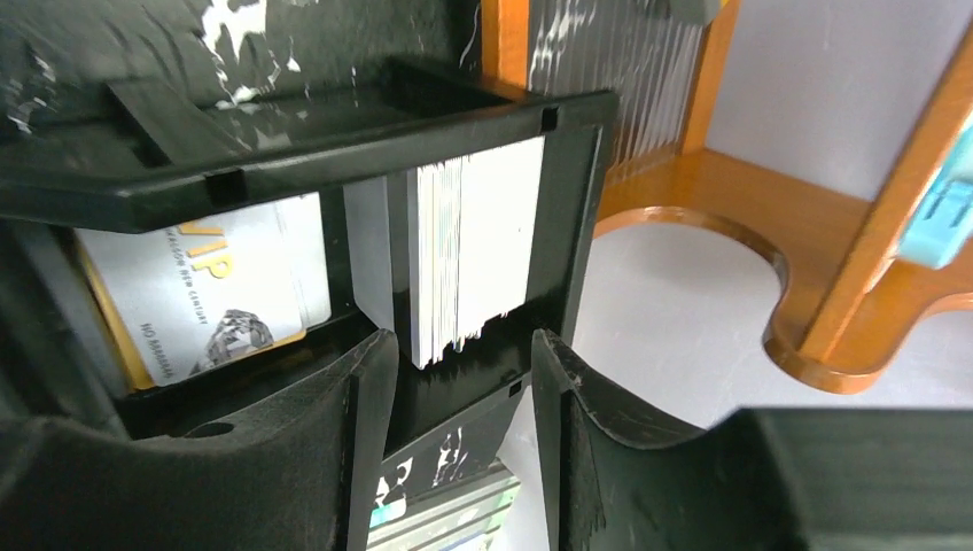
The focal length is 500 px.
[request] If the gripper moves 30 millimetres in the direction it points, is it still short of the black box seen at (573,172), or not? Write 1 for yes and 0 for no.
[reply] 1
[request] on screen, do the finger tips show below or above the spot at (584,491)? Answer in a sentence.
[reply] The finger tips appear above the spot at (584,491) in the image.
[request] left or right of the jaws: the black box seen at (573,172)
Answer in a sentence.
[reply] To bring the tool in line with the black box seen at (573,172), nudge it right.
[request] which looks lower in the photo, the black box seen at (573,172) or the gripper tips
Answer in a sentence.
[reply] The gripper tips are lower in the photo.
